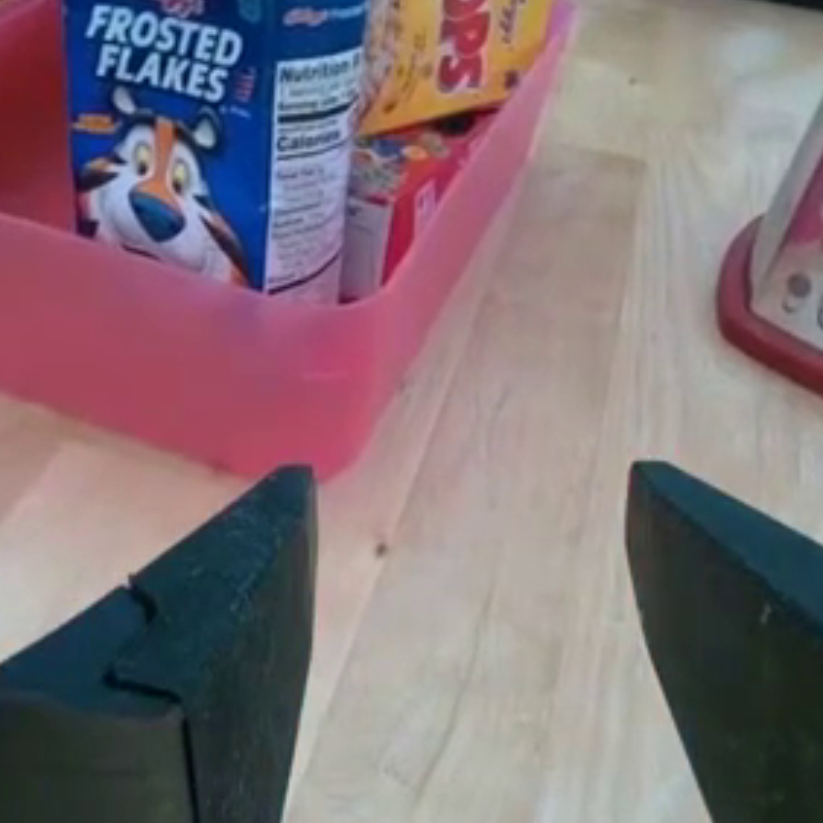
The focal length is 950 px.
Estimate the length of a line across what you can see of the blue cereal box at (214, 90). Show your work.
Actual size: about 8.1 cm
Edge pixels: (68, 74), (358, 106)
Size in the image = sqrt((358 - 68)^2 + (106 - 74)^2) = 292 px
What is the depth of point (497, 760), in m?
0.201
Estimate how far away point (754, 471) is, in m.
0.280
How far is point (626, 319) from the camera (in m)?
0.335
